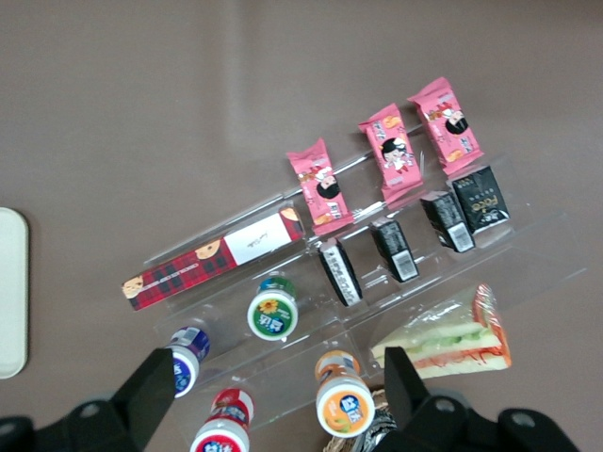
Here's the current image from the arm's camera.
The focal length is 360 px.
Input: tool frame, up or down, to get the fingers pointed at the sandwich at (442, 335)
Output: down
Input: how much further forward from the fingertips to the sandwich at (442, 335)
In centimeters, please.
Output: 18.5 cm
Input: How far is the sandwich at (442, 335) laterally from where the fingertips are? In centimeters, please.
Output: right: 14.0 cm
